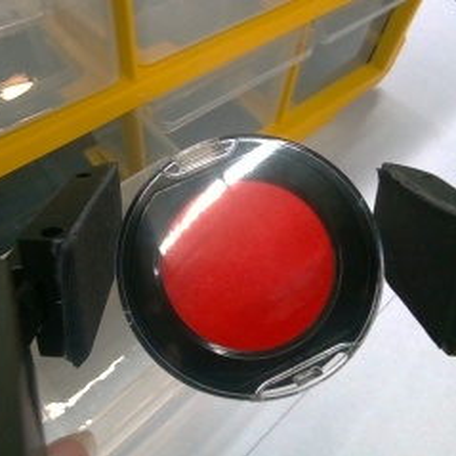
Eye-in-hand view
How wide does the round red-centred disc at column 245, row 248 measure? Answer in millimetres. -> 36
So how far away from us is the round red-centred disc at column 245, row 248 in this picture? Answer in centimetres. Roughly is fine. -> 9
